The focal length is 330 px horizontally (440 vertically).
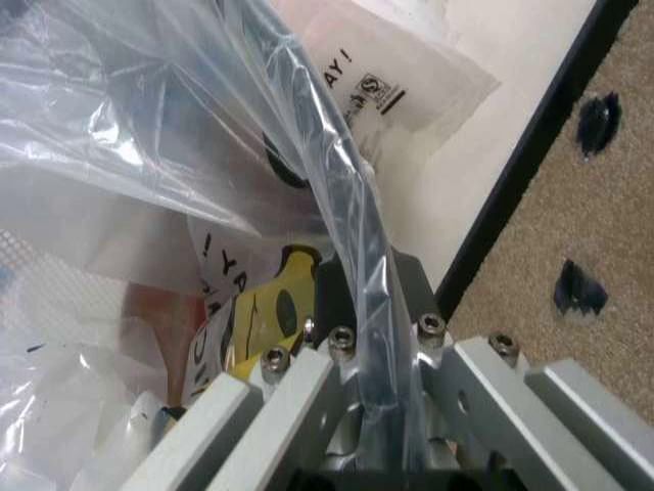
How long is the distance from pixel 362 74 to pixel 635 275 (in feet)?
1.077

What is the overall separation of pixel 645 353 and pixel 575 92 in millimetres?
242

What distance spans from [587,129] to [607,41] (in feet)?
0.251

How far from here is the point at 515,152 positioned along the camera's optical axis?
0.443 meters

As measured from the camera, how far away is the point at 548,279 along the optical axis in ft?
1.401

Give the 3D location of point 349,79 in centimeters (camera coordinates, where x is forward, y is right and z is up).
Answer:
(31.4, 2.5, 12.0)

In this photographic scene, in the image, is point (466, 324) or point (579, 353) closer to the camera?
point (579, 353)

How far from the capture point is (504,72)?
0.389 meters

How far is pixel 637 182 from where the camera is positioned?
355 millimetres

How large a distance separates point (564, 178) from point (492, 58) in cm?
15.9

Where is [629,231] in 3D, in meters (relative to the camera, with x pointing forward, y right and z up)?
(0.355, 0.333, 0.013)

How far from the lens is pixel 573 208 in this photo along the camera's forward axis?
0.411 m

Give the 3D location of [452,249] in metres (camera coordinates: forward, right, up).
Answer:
(0.503, 0.196, -0.001)

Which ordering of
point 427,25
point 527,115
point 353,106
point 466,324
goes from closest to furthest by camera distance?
point 427,25
point 353,106
point 527,115
point 466,324

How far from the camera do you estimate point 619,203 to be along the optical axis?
0.367 meters

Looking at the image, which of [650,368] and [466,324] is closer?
[650,368]

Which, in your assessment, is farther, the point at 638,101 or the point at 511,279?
the point at 511,279

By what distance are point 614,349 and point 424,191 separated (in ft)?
0.799

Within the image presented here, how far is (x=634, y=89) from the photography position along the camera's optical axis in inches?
14.53

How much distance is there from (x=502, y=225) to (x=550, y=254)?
0.247 feet

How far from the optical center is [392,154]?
1.309ft

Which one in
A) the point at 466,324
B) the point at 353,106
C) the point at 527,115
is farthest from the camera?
the point at 466,324

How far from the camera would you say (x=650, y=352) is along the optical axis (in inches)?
12.91
